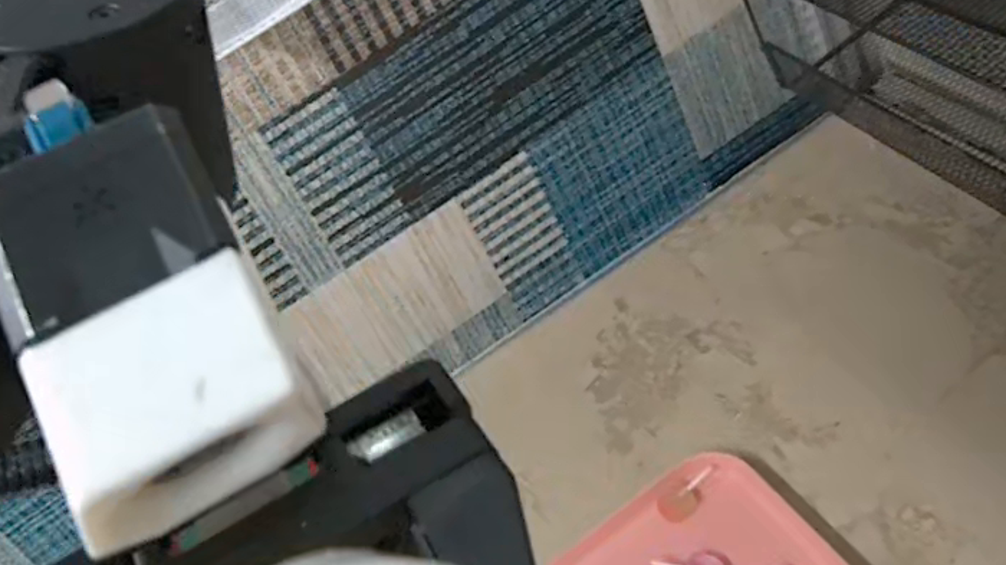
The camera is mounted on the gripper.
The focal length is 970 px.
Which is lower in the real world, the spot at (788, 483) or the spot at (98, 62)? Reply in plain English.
It's the spot at (788, 483).
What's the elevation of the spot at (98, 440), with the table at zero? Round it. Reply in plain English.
It's 18 in up.
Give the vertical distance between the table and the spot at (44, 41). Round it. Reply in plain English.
It's 19 in up.
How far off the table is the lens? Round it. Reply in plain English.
It's 21 in up.
